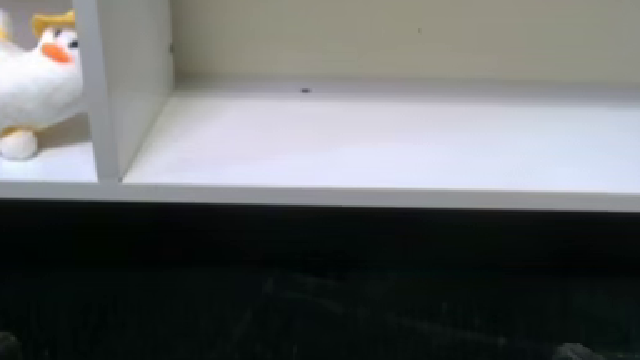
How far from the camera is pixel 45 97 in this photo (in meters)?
0.31

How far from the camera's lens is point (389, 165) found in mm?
336

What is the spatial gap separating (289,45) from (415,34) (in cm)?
10.4

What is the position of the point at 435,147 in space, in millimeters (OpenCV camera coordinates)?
(75, -21, 362)

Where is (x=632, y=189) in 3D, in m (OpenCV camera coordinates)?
(0.182, 0.005, 0.329)

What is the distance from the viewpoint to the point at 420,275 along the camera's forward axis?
39.0cm

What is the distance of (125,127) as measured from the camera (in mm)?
314

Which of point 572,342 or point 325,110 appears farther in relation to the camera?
point 325,110

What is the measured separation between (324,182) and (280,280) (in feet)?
0.32

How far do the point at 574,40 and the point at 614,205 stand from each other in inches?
7.42

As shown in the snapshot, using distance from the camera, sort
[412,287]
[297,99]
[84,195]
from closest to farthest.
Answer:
[84,195] → [412,287] → [297,99]

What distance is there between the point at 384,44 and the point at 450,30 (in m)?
0.06

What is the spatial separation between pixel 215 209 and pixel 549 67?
30.4 cm

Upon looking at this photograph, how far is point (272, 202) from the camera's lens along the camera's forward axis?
0.31 metres

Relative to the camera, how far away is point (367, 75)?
469mm

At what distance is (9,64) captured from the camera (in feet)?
1.01

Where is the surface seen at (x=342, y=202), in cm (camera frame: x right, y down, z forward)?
(1.2, 1.3, 31.5)

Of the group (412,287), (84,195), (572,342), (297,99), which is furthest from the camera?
(297,99)

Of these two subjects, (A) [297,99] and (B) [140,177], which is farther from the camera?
(A) [297,99]

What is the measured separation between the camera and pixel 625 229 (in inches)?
17.88

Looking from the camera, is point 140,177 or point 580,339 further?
point 580,339

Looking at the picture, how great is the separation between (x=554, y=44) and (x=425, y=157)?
19.7cm

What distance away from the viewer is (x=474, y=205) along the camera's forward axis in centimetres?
32.2
